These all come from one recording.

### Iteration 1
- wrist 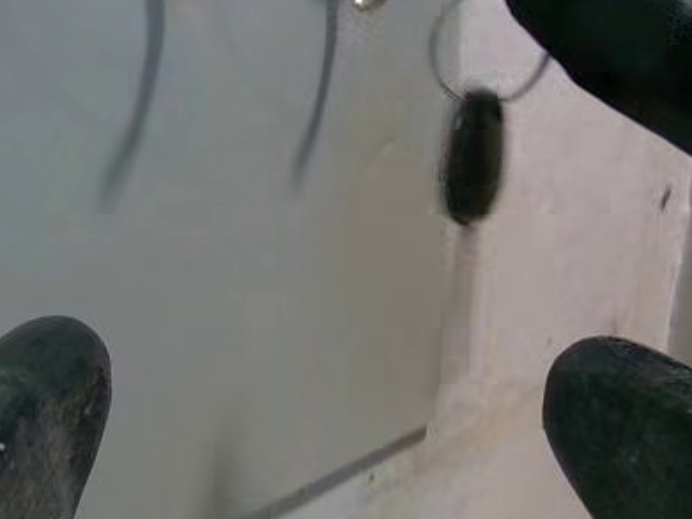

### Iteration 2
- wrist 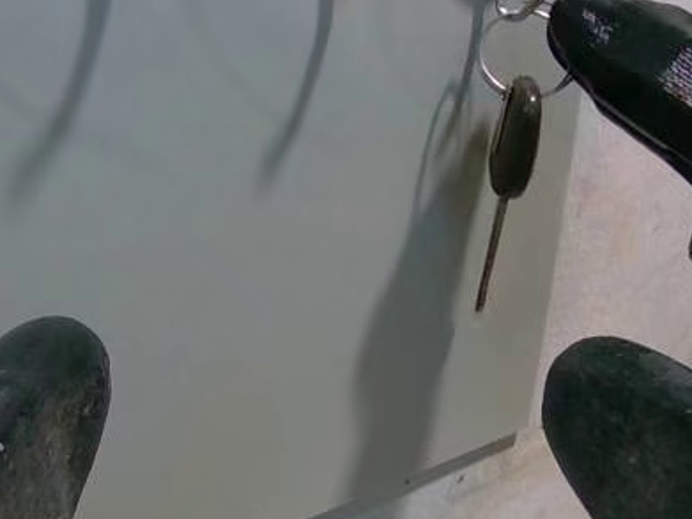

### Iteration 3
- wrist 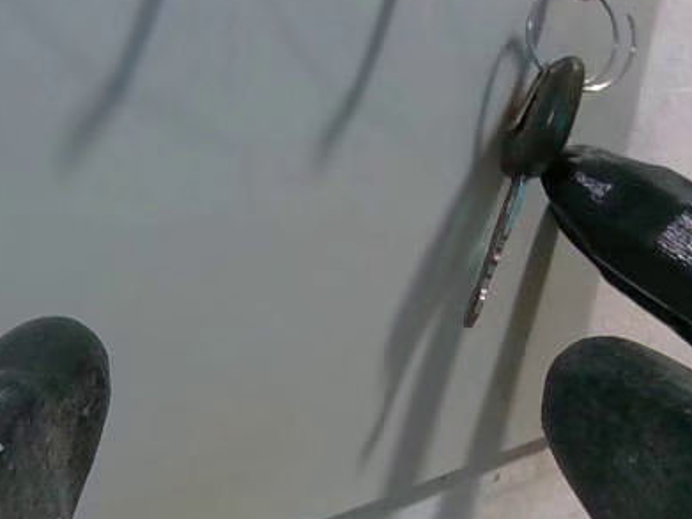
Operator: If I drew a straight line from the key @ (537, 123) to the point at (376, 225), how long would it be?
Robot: 5.6 centimetres
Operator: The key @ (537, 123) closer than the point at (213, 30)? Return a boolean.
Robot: False
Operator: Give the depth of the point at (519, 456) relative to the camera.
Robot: 31.0 centimetres
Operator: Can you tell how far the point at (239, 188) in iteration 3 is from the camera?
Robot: 17.2 centimetres
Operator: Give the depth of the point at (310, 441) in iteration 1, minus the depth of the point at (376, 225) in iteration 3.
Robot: 5.6 centimetres
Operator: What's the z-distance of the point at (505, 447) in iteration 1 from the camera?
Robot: 39.1 centimetres
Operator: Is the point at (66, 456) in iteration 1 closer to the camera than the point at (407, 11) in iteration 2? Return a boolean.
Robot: True
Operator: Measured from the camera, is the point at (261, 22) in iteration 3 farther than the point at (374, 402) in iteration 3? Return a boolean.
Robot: False
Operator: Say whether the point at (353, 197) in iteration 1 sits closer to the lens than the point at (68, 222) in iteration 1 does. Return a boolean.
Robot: False
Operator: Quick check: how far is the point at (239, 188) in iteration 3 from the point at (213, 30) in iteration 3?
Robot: 3.6 centimetres
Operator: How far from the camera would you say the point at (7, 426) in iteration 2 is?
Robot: 6.5 centimetres
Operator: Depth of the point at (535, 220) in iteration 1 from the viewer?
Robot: 36.5 centimetres
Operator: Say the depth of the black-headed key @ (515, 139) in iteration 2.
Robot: 23.6 centimetres
